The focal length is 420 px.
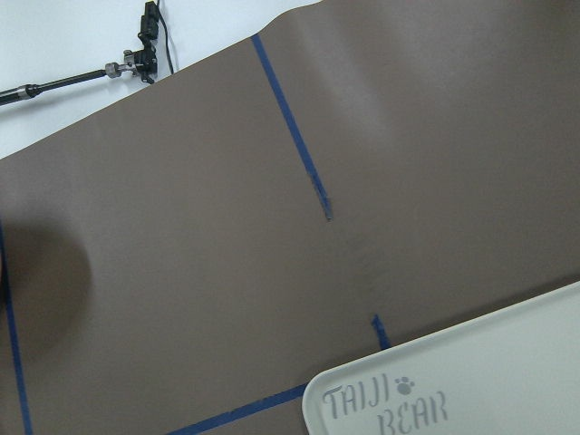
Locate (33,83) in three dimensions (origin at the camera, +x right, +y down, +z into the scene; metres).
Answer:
(-0.438, -0.232, 0.715)

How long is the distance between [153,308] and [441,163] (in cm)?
34.0

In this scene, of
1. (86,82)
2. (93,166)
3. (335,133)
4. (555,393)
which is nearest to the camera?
(555,393)

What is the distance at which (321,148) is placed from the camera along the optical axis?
1.501ft

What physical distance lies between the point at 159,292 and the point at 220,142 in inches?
7.19

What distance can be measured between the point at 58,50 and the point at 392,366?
2.393ft

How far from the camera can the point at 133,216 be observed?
1.623 ft

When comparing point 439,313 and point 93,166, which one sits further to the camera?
point 93,166

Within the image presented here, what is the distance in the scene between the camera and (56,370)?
0.472m

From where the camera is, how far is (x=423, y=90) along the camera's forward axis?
1.457ft

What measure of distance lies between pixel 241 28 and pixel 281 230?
36.2 cm

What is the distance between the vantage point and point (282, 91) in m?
0.486

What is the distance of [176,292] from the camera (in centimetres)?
45.9

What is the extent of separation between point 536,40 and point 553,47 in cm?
1.7

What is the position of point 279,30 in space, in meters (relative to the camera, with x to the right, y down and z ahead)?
(-0.013, -0.228, 0.507)

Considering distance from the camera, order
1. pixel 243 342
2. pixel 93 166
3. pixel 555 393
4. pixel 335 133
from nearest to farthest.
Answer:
pixel 555 393 → pixel 243 342 → pixel 335 133 → pixel 93 166

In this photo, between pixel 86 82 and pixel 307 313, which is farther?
pixel 86 82

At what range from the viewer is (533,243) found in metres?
0.384

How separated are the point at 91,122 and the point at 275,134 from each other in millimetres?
251

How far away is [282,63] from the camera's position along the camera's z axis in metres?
0.494

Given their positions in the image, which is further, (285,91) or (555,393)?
(285,91)

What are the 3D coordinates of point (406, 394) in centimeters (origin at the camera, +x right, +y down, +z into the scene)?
(10.4, 15.7, 37.8)

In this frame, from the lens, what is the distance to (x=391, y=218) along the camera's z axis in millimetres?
421
